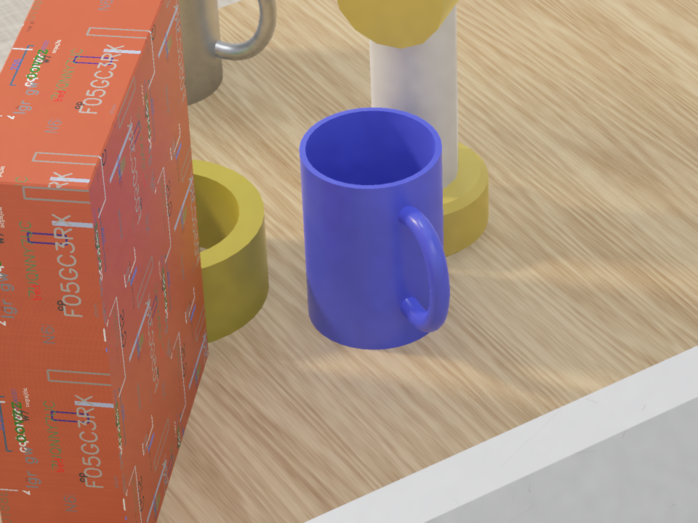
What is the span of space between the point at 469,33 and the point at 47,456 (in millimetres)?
511

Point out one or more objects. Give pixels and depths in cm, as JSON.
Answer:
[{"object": "mug", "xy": [374, 228], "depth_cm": 130.7}]

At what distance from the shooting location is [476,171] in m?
1.414

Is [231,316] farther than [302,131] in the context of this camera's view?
No

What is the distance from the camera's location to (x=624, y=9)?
5.259ft

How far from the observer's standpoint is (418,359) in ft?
4.415

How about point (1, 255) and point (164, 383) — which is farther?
point (164, 383)

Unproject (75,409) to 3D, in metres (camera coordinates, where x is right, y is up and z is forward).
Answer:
(-0.118, -0.064, 1.156)

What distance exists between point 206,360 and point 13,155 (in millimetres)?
275

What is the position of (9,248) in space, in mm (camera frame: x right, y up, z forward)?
(-141, 6, 1106)

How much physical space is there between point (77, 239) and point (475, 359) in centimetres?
30.8

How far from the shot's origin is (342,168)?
53.65 inches

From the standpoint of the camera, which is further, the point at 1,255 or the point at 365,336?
the point at 365,336

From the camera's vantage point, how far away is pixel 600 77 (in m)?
1.545

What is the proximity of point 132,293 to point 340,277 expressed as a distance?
18.2cm

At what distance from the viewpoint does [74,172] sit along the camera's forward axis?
3.576 feet

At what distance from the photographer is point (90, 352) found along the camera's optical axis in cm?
113.4

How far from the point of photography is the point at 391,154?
1.360 meters
